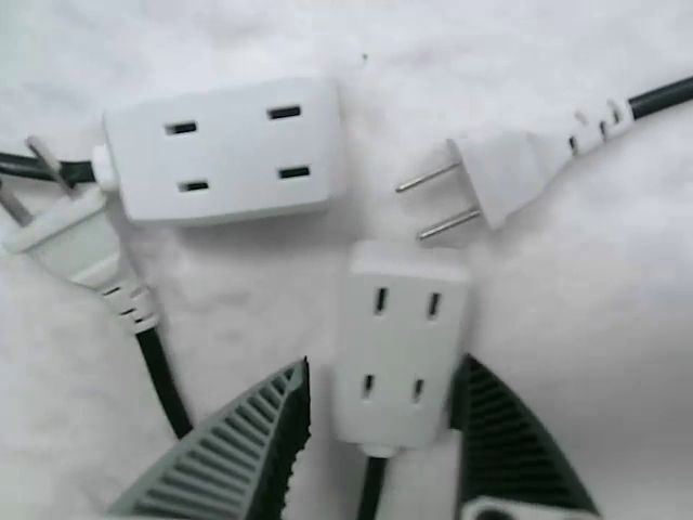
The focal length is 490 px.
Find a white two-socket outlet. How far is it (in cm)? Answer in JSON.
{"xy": [397, 325], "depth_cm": 11.5}
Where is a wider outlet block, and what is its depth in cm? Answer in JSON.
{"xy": [222, 152], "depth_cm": 9.7}
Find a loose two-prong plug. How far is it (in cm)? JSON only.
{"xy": [494, 179], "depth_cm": 10.7}
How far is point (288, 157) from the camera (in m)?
0.098
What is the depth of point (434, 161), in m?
0.106
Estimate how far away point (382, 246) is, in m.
0.114
